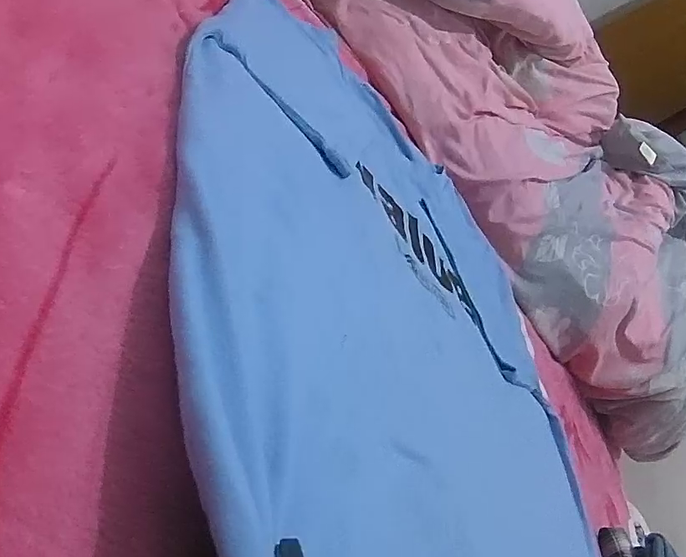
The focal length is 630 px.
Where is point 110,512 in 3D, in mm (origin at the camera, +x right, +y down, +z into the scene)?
(-48, 48, 118)

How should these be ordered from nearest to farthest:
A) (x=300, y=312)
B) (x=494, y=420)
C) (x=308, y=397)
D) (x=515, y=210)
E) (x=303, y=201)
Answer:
(x=308, y=397) → (x=300, y=312) → (x=303, y=201) → (x=494, y=420) → (x=515, y=210)

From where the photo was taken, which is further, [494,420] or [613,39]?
[613,39]

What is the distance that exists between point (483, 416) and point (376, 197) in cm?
15.6

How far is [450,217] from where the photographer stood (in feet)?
1.937

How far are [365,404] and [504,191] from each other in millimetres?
541

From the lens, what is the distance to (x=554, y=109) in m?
0.939

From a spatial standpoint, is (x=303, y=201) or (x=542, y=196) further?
(x=542, y=196)

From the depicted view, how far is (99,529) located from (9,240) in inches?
2.74

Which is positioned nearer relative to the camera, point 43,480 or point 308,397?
point 43,480

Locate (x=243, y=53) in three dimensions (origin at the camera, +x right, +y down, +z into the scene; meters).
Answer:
(-0.054, -0.135, 0.350)

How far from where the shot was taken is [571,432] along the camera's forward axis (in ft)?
2.304

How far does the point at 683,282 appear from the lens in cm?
96.6

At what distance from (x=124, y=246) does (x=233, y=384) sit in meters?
0.050

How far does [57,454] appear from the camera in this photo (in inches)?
4.47

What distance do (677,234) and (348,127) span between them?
0.856m

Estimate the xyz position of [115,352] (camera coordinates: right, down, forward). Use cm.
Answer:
(-5.5, 1.7, 14.4)

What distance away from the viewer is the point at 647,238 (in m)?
0.877

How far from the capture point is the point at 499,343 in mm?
492

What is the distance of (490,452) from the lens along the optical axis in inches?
13.44

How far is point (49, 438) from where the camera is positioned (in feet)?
0.374

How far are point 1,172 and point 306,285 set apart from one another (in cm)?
13.2

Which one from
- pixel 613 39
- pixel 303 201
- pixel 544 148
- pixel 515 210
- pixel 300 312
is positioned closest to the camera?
pixel 300 312
